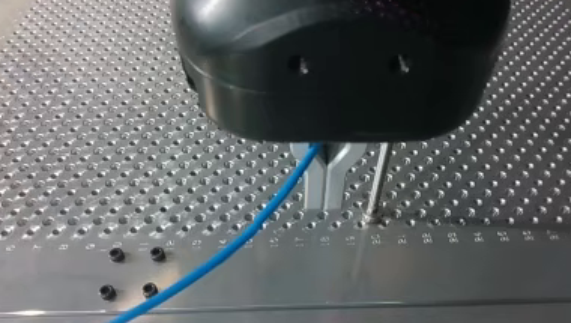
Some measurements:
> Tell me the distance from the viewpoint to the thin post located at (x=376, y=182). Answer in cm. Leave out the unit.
34.0
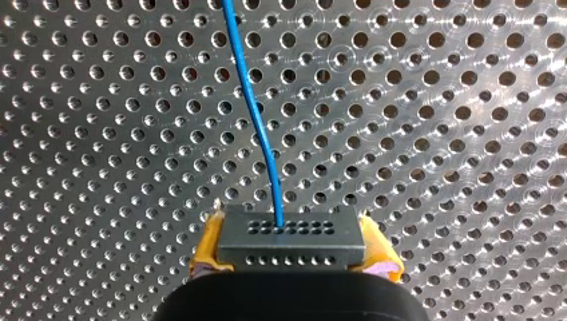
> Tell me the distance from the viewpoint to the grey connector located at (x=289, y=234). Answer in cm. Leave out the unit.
11.3
